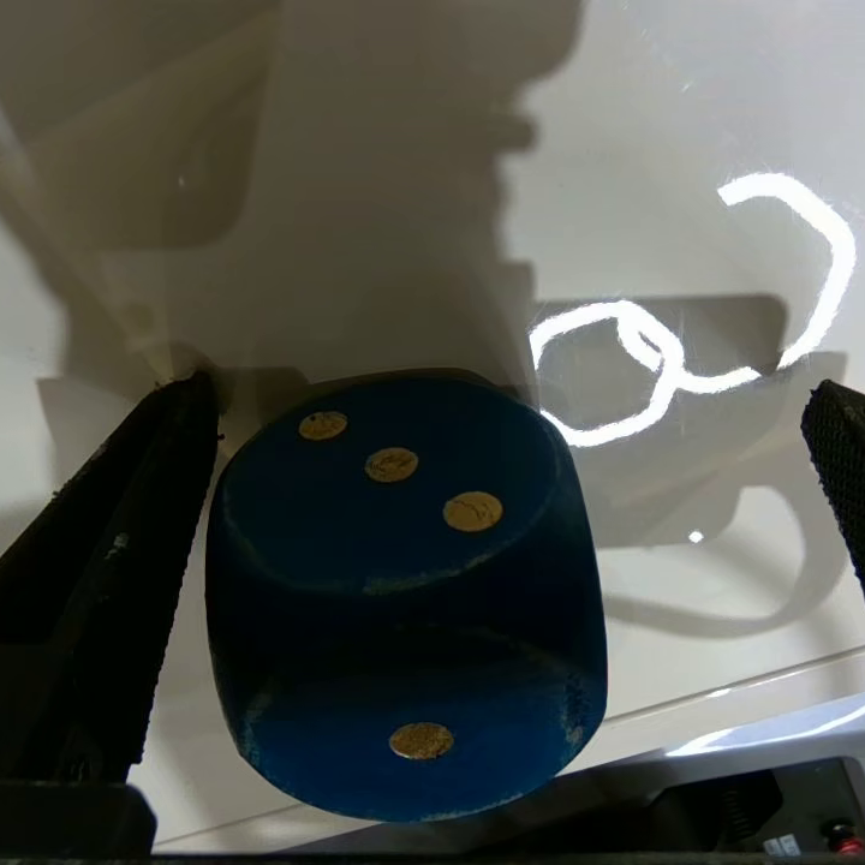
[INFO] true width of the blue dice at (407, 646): 5 cm.
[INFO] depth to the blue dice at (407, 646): 10 cm.
